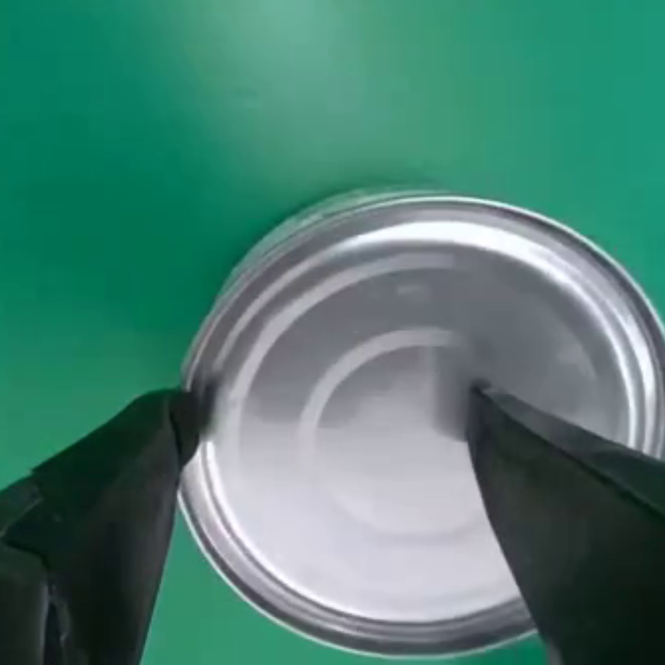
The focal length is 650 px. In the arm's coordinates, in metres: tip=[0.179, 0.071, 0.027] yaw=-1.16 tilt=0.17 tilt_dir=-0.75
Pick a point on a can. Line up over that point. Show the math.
Can: pixel (435, 417)
Where the gripper would land: (325, 401)
Gap right in the image ≈ 0.020 m
Gap up in the image ≈ -0.003 m
Image right, in the arm's axes = (cos(yaw), sin(yaw)) = (cos(-1.16), sin(-1.16)) = (0.399, -0.917)
Image up, in the arm's axes = (-sin(yaw), cos(yaw)) = (0.917, 0.399)
Move = gap right × image right + gap up × image up = 0.020 × (0.399, -0.917) + (-0.003) × (0.917, 0.399) = (0.005, -0.020) m
New position = tip + move = (0.179, 0.071) + (0.005, -0.020) = (0.184, 0.051) m
Length of the move = √(0.005² + (-0.020)²) = 0.021 m
Lined up to begin with (within 0.02 m)? 0.021 ≥ 0.02, so no
